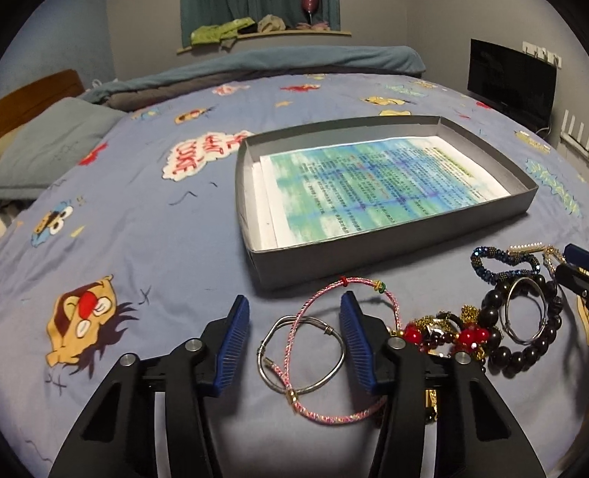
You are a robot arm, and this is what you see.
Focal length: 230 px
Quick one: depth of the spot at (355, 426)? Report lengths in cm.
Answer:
8 cm
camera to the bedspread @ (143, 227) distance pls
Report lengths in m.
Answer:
0.20 m
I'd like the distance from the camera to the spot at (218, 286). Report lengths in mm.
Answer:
150 mm
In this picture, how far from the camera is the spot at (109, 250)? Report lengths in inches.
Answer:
7 in
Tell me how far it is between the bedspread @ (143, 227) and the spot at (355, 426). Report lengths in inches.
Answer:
10 in
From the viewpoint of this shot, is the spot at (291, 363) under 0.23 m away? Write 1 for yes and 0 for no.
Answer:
1
